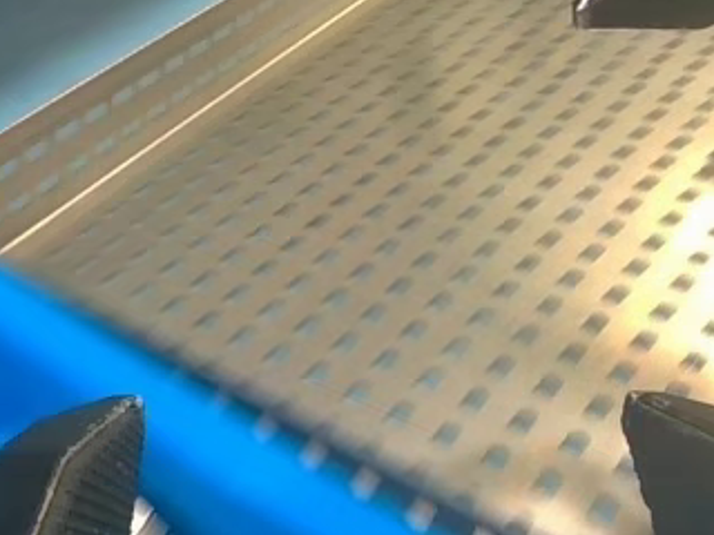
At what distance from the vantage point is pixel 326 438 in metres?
0.245

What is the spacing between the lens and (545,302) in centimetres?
27.8

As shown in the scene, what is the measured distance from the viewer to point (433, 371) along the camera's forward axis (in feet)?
0.856

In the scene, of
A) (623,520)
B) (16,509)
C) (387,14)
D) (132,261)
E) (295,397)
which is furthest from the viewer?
(387,14)

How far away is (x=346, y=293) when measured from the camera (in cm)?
29.2

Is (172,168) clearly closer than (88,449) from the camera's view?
No

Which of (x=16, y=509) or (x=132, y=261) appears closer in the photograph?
(x=16, y=509)

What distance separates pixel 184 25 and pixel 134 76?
34mm

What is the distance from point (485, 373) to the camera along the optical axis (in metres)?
0.258

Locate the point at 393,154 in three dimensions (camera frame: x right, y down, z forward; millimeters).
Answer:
(14, -43, 349)

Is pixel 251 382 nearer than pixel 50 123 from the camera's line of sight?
Yes

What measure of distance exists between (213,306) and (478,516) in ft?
0.396

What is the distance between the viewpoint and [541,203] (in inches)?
12.41

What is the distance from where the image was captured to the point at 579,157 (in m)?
0.335

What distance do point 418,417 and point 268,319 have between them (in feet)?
0.216

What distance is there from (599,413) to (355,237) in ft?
0.361

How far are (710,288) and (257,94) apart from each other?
0.700 feet

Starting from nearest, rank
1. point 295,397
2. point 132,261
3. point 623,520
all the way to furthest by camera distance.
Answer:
point 623,520, point 295,397, point 132,261

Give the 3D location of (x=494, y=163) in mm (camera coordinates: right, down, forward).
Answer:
(51, -38, 338)

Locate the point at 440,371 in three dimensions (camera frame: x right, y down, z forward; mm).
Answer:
(25, 31, 261)

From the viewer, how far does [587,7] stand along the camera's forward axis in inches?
7.21

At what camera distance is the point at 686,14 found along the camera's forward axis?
18.9 centimetres
